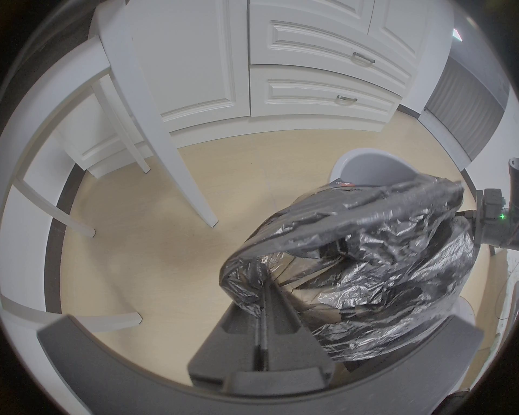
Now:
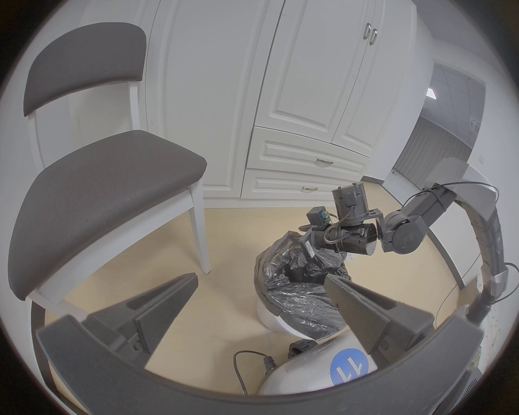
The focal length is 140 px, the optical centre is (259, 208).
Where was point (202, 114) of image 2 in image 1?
out of view
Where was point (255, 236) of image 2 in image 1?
[280, 165]
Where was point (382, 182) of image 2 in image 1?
[417, 116]
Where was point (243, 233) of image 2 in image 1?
[261, 164]
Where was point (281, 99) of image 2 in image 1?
out of view
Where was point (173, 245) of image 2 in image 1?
[166, 196]
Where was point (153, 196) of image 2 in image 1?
out of view
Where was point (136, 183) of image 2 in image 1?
out of view
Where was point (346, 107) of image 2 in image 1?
out of view
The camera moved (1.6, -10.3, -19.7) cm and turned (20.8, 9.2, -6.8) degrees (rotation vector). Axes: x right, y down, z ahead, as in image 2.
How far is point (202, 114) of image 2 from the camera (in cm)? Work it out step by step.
Same point in image 1: out of view, so can't triangulate
Estimated depth ≈ 41.7 cm
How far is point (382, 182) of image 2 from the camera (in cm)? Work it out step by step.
Same point in image 1: (417, 116)
Lens distortion: too large to triangulate
Estimated depth ≈ 190.9 cm
